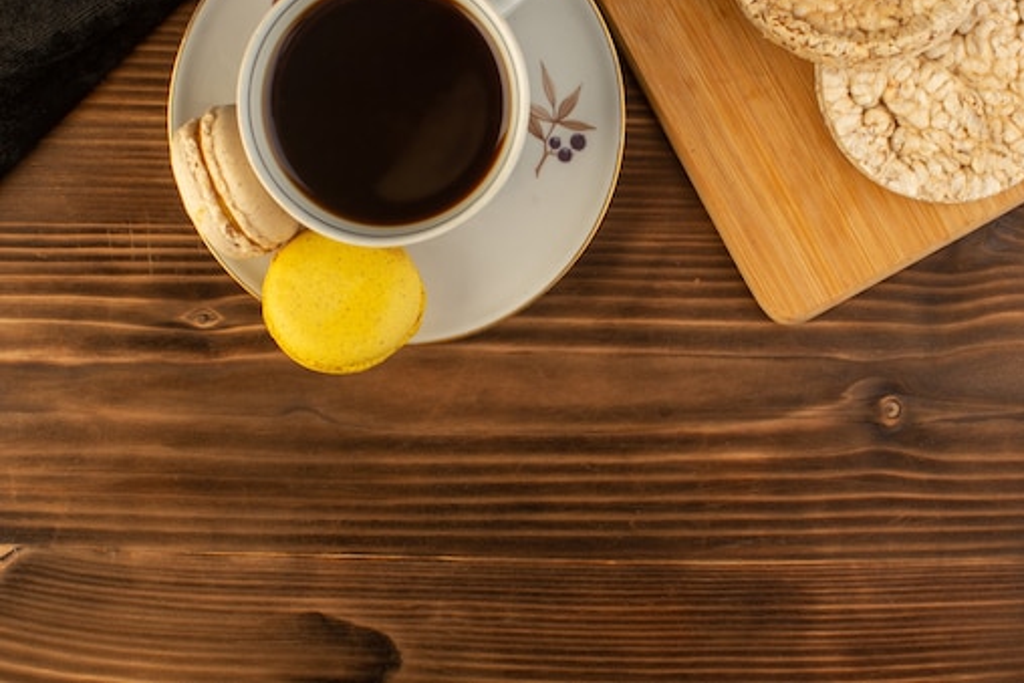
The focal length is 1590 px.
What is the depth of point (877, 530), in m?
0.56
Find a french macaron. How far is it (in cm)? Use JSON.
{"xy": [341, 303], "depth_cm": 48.6}
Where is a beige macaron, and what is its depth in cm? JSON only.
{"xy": [226, 188], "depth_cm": 47.7}
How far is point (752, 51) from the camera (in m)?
0.53
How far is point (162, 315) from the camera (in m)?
0.54
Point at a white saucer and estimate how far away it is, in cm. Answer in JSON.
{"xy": [551, 51], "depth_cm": 51.4}
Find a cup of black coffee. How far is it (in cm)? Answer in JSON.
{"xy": [388, 99], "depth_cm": 49.2}
